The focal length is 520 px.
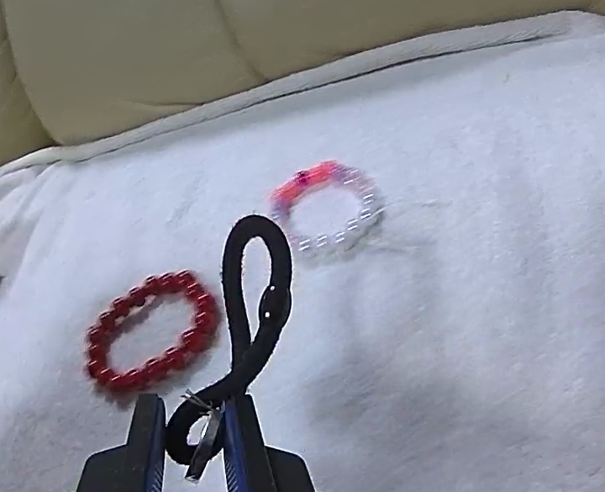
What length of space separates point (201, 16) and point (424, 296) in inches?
9.10

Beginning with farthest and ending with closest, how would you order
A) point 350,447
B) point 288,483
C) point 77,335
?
point 77,335, point 350,447, point 288,483

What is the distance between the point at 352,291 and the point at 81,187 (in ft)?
0.810

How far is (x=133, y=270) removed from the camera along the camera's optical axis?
0.255m

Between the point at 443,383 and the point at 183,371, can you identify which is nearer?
the point at 443,383

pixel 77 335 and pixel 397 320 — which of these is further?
pixel 77 335

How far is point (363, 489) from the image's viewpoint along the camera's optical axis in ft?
0.480

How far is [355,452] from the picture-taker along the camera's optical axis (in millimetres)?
155

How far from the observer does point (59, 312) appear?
0.847 feet

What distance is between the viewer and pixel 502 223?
190 mm

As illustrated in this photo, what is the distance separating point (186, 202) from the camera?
277 mm

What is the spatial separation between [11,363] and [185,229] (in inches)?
4.86

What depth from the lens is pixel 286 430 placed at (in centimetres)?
16.7

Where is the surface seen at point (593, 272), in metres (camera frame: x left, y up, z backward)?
(-0.104, -0.008, -0.162)

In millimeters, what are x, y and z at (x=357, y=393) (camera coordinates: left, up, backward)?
(-20, -48, -168)

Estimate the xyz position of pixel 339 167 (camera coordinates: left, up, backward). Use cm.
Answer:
(-1.8, 3.6, -23.7)

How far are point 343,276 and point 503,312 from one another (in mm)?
65

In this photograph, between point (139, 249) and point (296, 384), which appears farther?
point (139, 249)

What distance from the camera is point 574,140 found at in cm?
20.0

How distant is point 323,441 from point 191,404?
2.41 inches

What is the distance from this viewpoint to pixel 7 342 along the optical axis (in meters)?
0.260

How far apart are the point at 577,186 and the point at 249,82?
0.703ft

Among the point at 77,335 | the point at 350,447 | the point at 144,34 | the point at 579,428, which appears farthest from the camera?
the point at 144,34
